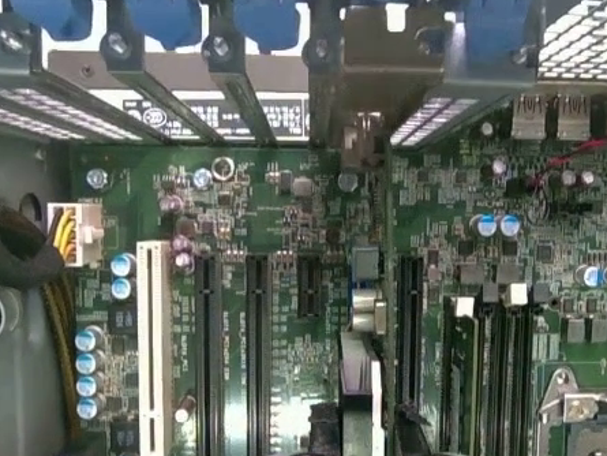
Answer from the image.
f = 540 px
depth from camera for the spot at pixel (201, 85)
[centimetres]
13.0 cm.
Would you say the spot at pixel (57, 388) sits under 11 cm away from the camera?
No.
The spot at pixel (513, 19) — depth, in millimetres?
96 mm.
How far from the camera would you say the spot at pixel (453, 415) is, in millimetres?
218 mm.
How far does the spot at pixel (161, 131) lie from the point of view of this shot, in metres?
0.193 m.
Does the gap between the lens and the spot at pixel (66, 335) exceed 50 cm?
No.
